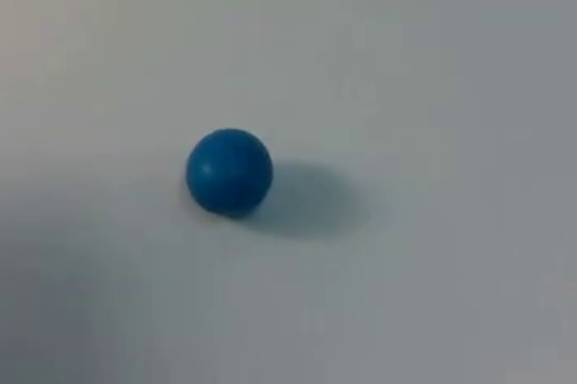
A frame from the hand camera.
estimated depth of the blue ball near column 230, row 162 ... 18in
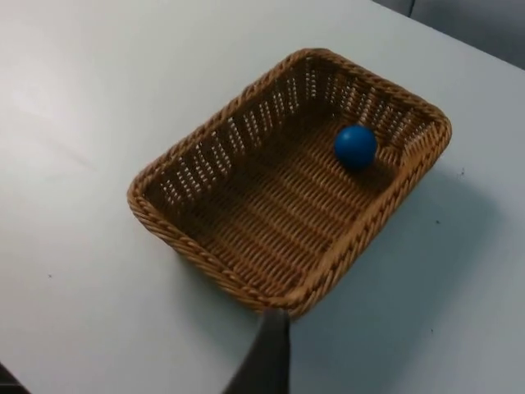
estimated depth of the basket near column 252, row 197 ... 20in
